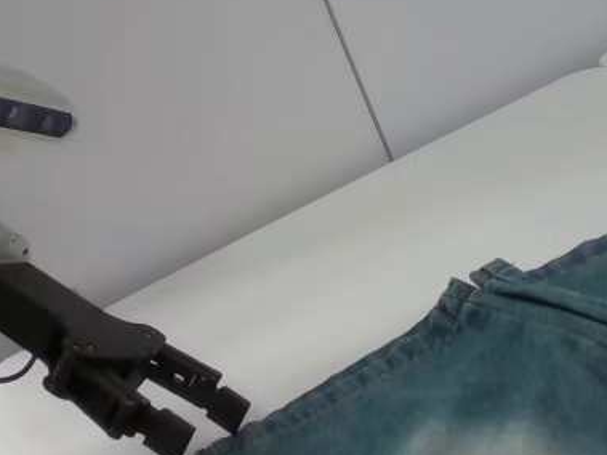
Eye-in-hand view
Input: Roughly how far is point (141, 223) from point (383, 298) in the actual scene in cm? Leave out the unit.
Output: 28.2
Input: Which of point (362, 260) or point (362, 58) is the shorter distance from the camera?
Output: point (362, 260)
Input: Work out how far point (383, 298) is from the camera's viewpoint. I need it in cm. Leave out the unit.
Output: 60.0
